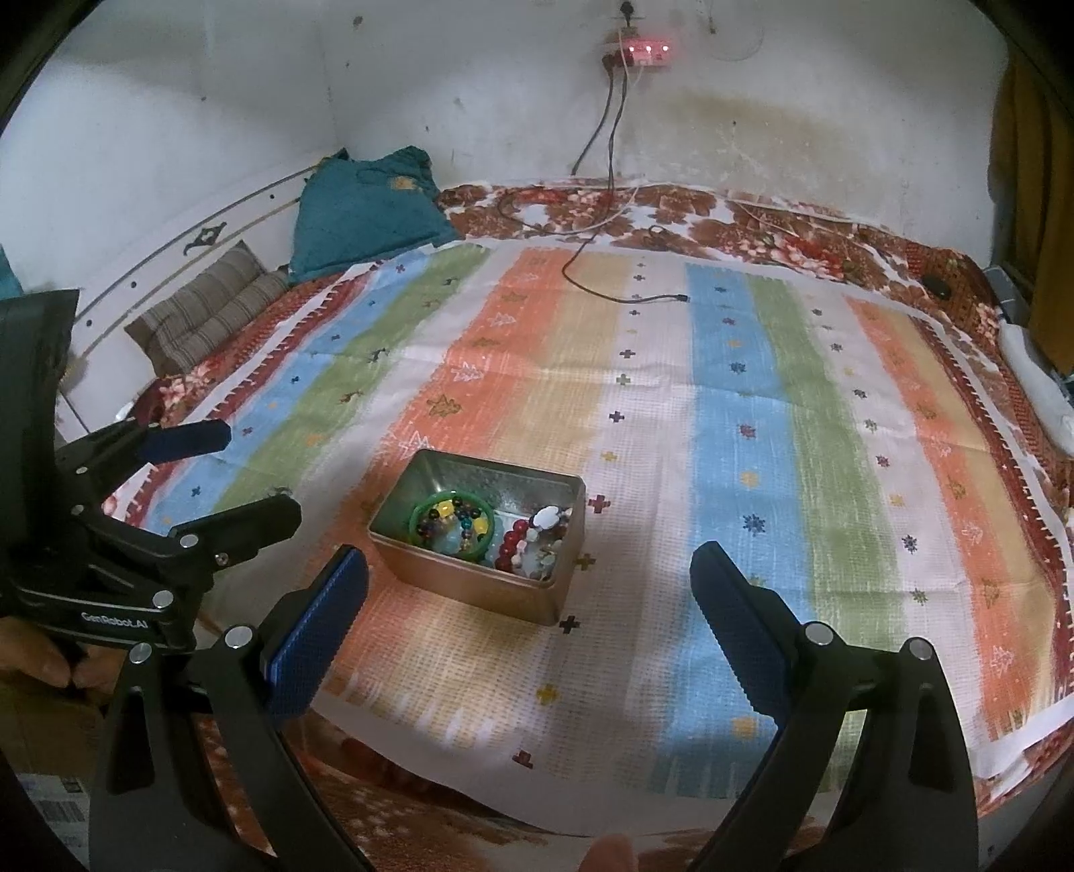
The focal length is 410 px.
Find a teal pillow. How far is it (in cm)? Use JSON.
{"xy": [360, 210], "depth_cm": 83.8}
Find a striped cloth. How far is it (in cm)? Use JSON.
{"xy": [799, 422], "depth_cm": 39.7}
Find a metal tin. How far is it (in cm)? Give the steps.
Position in the image: (512, 488)
Opposite edges: (457, 599), (495, 461)
Apparent span = √((495 − 457)² + (599 − 461)²) = 143 px
Actual span ≈ 11.0 cm
Distance = focal length × actual span ÷ apparent span = 410 × 11.0 ÷ 143 = 31.5 cm
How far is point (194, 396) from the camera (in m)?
0.523
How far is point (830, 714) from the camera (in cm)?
4.5
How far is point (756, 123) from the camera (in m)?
0.686
